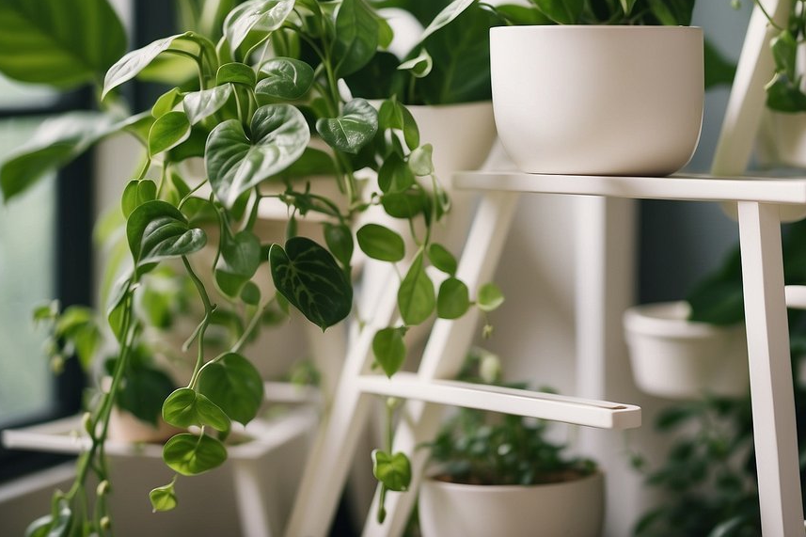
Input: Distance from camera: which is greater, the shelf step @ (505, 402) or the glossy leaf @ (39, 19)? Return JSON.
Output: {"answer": "glossy leaf"}
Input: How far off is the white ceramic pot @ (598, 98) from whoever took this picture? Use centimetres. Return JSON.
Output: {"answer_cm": 123.8}
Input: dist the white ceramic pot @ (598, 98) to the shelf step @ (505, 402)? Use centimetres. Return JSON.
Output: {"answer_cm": 23.6}
